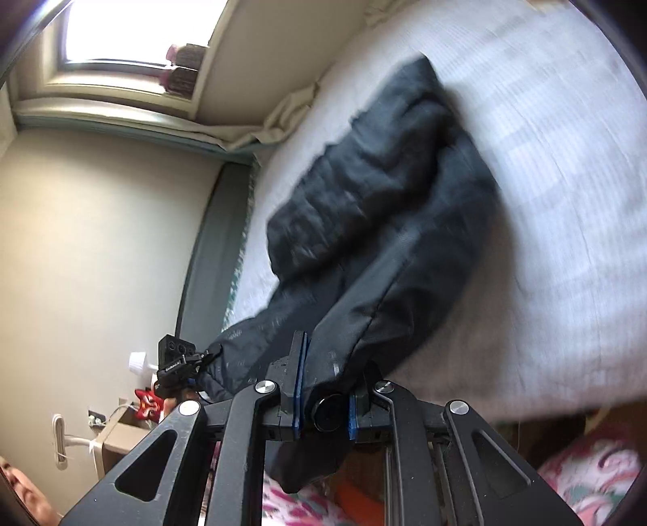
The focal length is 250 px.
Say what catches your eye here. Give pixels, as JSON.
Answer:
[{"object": "window", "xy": [121, 31]}, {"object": "sheet", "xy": [566, 202]}, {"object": "cardboard box", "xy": [117, 441]}, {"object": "pink patterned blanket", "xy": [590, 476]}]

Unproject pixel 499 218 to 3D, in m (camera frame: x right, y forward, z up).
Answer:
(0.179, 0.197, 0.058)

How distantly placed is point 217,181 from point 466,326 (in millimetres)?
1439

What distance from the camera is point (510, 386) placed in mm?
162

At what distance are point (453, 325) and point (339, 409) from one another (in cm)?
19.0

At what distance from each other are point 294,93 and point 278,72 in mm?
141

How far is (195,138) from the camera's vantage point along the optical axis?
39.79 inches

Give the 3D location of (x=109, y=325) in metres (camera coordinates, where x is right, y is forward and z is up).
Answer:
(-1.046, 0.893, -0.242)

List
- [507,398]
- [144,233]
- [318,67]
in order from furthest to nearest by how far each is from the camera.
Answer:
[144,233], [318,67], [507,398]

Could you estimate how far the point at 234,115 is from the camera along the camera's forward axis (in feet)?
3.374

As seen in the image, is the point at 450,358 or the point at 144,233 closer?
the point at 450,358

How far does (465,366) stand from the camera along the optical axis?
0.204 meters

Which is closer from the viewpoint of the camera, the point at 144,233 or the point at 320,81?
the point at 320,81

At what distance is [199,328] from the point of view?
104.8 centimetres

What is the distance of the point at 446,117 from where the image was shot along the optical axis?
0.700ft

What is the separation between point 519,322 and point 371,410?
186mm

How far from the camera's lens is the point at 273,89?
90.0cm

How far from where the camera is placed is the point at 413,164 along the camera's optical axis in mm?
230
